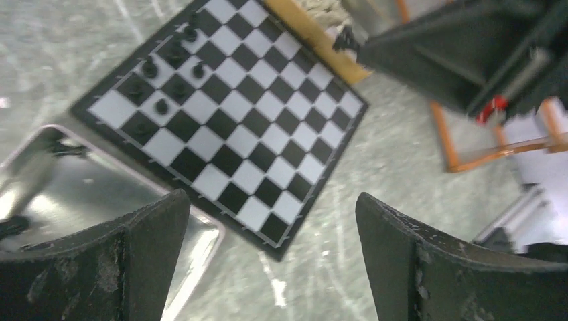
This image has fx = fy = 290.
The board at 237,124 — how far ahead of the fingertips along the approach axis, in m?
0.183 m in the pointing direction.
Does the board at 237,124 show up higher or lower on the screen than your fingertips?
The board at 237,124 is higher in the photo.
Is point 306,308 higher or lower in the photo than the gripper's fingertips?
Point 306,308 is lower in the photo.
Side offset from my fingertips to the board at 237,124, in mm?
53 mm to the left, approximately.
